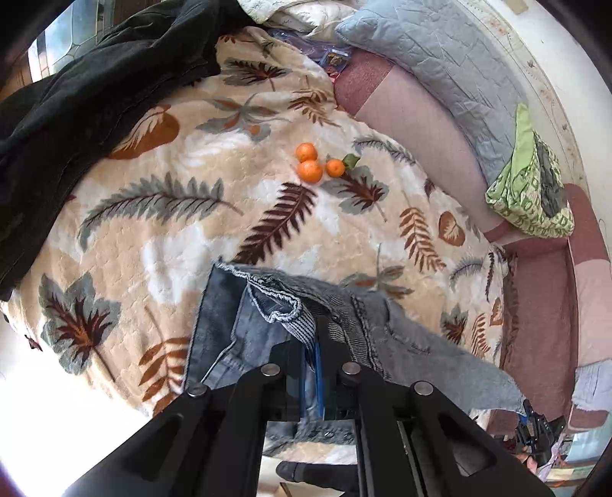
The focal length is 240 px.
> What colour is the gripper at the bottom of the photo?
Black
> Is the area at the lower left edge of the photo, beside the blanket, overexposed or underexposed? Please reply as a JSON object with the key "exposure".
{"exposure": "overexposed"}
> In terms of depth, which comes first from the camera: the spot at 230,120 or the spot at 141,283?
the spot at 141,283
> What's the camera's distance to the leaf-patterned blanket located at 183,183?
approx. 27.0 centimeters
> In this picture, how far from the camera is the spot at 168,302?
approx. 22.7 centimeters
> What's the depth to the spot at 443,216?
approx. 54.7 centimeters
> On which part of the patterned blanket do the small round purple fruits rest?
The small round fruits on the blanket are orange, not purple, and they rest on its upper-middle part.
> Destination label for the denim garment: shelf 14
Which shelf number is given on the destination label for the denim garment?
Shelf 14
